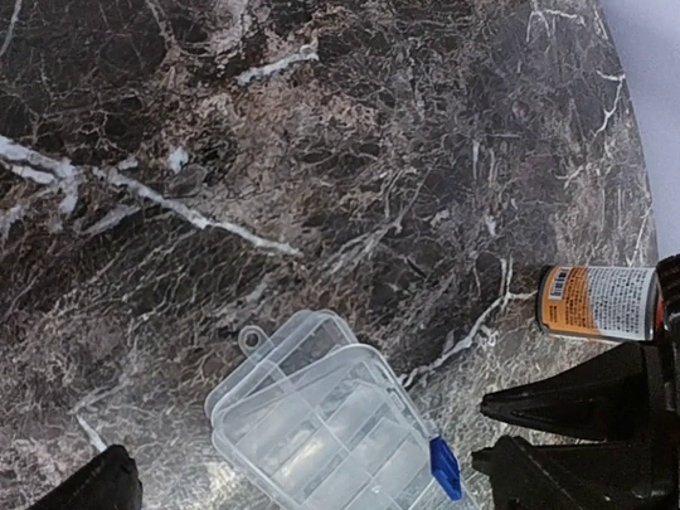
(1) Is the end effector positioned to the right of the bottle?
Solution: no
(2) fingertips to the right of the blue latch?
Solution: no
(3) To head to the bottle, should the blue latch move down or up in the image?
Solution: up
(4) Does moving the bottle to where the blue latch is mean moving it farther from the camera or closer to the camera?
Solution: closer
